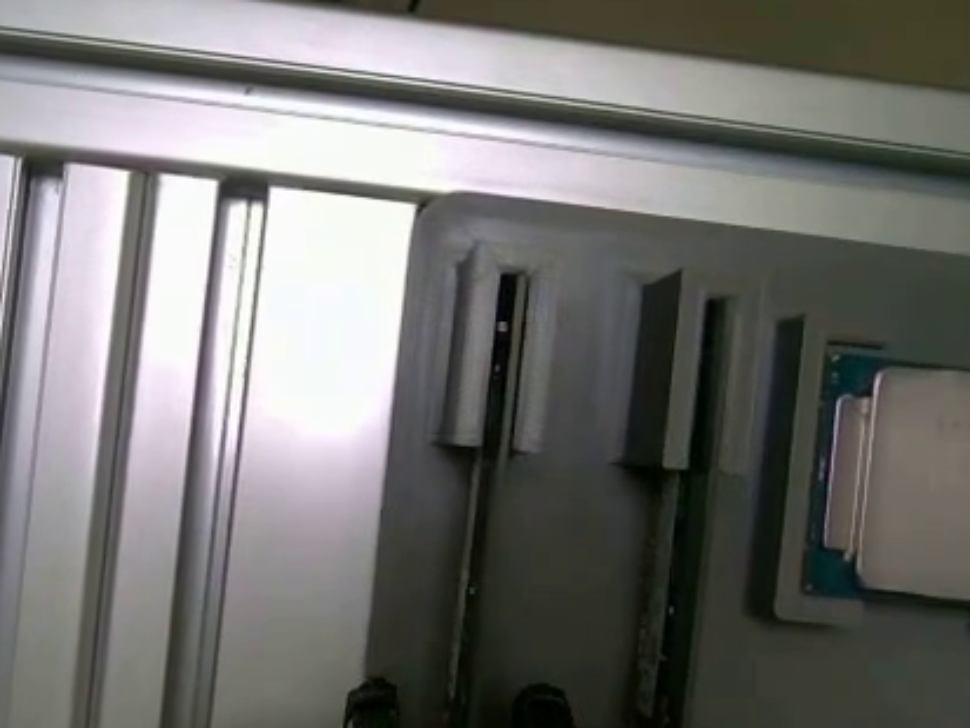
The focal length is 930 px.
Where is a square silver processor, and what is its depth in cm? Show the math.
Location: (957, 468)
Edge pixels: (944, 597), (967, 372)
Apparent size = √((967 - 944)² + (597 - 372)²) = 226 px
True size ≈ 4.1 cm
Depth = focal length · true size / apparent size = 930 · 4.1 / 226 = 16.9 cm
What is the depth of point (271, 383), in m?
0.182
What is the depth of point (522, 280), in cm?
15.8
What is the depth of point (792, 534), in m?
0.170
